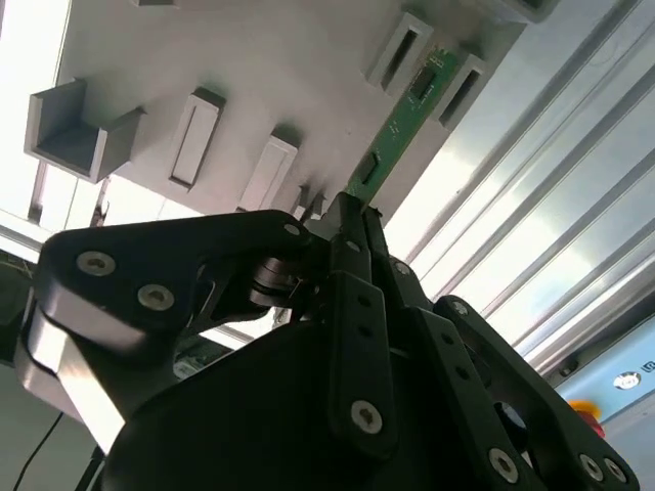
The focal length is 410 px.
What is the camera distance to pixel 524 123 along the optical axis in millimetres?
231

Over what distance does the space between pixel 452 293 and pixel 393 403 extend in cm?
24.0

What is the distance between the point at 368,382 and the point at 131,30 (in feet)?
0.722

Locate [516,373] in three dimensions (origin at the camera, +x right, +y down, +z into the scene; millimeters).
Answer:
(49, 34, 103)

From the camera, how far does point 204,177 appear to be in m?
0.249

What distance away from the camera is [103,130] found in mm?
198

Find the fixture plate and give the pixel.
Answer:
(257, 61)

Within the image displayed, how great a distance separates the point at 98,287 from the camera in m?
0.070

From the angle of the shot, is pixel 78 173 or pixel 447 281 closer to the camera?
pixel 78 173

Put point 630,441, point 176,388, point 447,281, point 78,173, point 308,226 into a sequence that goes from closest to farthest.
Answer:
point 176,388 → point 308,226 → point 78,173 → point 447,281 → point 630,441

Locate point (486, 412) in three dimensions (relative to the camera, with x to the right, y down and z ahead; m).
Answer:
(0.031, 0.033, 0.078)

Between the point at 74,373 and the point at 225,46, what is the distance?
187 millimetres

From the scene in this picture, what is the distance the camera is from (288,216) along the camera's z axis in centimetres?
12.5

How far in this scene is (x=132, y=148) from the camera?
24.2cm

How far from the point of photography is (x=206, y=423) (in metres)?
0.061

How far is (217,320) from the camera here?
106mm

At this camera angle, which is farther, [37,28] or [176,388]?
[37,28]

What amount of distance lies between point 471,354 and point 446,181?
159mm
